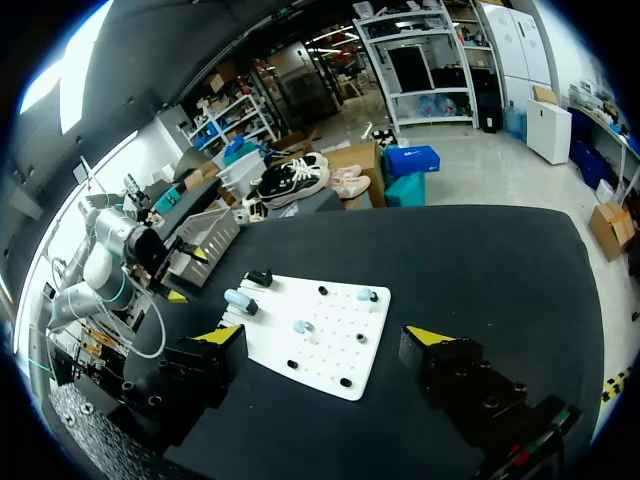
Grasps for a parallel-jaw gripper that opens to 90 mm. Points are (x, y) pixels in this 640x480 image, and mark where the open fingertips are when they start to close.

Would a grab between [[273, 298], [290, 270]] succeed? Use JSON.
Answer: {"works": false, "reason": "slips"}

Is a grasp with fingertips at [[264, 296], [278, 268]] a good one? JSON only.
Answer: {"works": true}

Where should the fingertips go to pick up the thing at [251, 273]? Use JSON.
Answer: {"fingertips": [[258, 293], [272, 271]]}

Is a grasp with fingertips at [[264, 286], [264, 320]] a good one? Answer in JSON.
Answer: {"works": false, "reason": "slips"}

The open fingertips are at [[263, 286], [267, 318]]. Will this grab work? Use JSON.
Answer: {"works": false, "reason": "slips"}

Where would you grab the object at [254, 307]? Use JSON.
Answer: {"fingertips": [[239, 316], [250, 294]]}

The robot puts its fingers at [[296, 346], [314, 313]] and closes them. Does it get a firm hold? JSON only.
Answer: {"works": true}

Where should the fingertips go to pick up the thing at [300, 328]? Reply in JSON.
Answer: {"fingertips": [[301, 345], [311, 315]]}

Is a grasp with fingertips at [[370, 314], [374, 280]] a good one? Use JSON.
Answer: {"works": true}

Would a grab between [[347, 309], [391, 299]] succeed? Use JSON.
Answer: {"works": false, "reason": "slips"}

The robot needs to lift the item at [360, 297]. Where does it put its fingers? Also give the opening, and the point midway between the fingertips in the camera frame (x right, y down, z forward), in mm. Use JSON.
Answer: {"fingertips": [[366, 308], [369, 285]], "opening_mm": 36, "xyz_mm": [61, 63, 283]}

